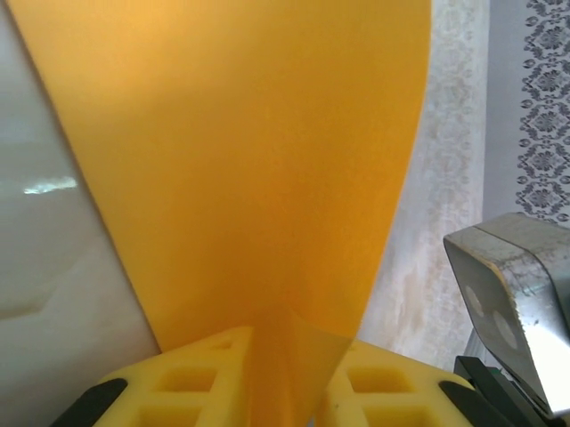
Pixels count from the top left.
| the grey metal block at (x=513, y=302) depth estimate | 7.6 cm |
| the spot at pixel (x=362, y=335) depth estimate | 18.1 cm |
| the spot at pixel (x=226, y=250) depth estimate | 9.6 cm |
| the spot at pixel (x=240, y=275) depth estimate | 10.1 cm |
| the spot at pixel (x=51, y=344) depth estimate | 6.4 cm |
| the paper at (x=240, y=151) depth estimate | 9.7 cm |
